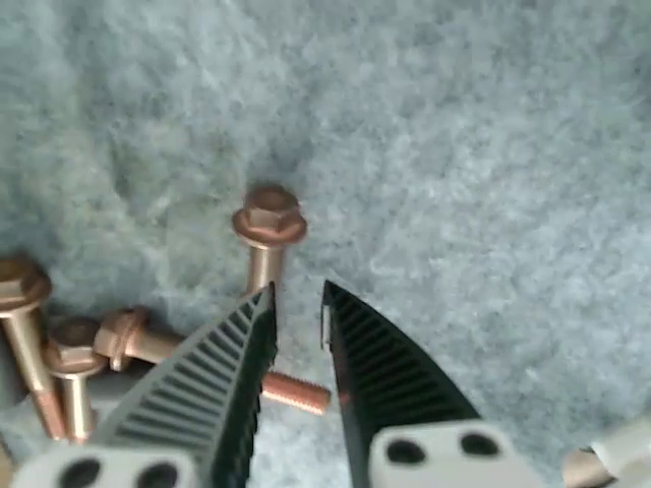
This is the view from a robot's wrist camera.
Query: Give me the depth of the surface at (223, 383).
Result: 9.3 centimeters
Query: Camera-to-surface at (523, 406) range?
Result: 17.9 centimeters
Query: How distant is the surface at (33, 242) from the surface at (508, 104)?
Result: 13.9 centimeters
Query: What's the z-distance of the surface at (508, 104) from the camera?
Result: 12.2 centimeters
